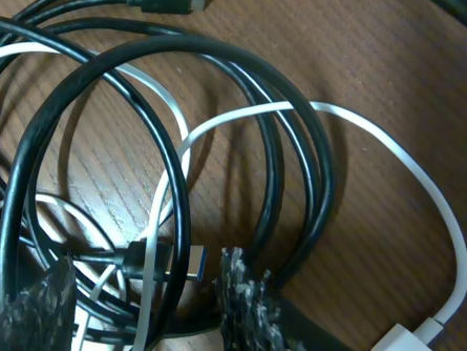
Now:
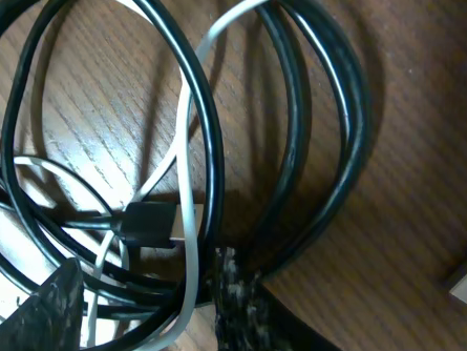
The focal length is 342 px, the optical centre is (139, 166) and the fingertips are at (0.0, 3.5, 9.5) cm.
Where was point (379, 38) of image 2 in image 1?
[340, 122]
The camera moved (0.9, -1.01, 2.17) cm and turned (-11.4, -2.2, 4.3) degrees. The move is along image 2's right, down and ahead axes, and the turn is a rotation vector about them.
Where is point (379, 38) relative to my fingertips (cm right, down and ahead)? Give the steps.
Same point in image 1: (340, 122)
Lens distortion: small, but the shift is too small to rely on once the turn is undone
Depth by eye ≈ 10.0 cm
Right of the camera = (x − centre x) × depth ÷ focal length = (379 − 139) × 10.0 ÷ 342 = 7.0 cm
Down from the camera = (y − centre y) × depth ÷ focal length = (38 − 166) × 10.0 ÷ 342 = -3.7 cm
Offset = (right, down, depth) − fingertips = (7.0, -3.7, 10.0) − (0.0, 3.5, 9.5) = (7.0, -7.2, 0.5) cm
Between the fingers? no
